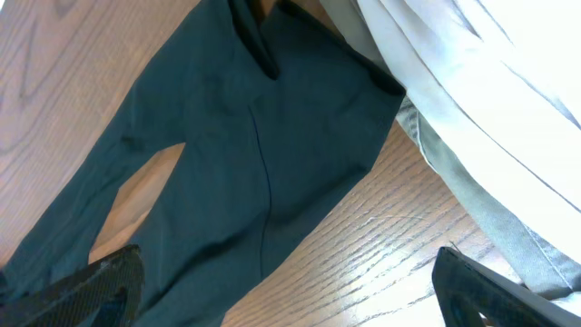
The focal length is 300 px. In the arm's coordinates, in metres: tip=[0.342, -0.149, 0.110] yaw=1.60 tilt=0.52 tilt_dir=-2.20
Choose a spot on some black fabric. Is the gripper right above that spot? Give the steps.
Black fabric: at (283, 134)
Spot straight below the gripper: (360, 193)
Offset right in the picture ≈ -0.058 m
Offset up in the picture ≈ 0.040 m
Picture right, in the arm's axes = (cos(yaw), sin(yaw)) = (cos(1.60), sin(1.60)) = (-0.029, 1.000)
Picture up, in the arm's axes = (-sin(yaw), cos(yaw)) = (-1.000, -0.029)
Move = offset right * picture right + offset up * picture up = -0.058 * (-0.029, 1.000) + 0.040 * (-1.000, -0.029) = (-0.038, -0.059) m
Target = tip + move = (0.342, -0.149) + (-0.038, -0.059) = (0.304, -0.208) m
Distance to move = sqrt((-0.038)^2 + (-0.059)^2) = 0.070 m
Lined up (within 0.02 m)? 0.070 >= 0.02, so no
